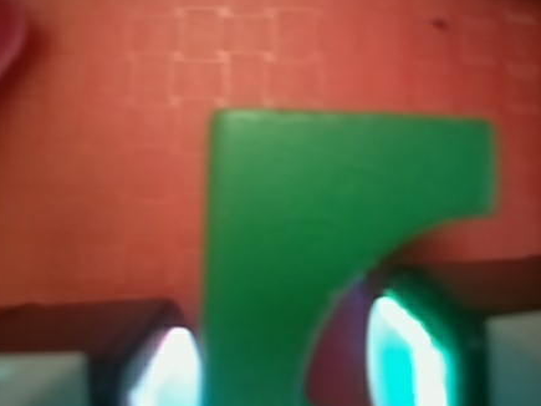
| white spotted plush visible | no |
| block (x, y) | x=316, y=237 |
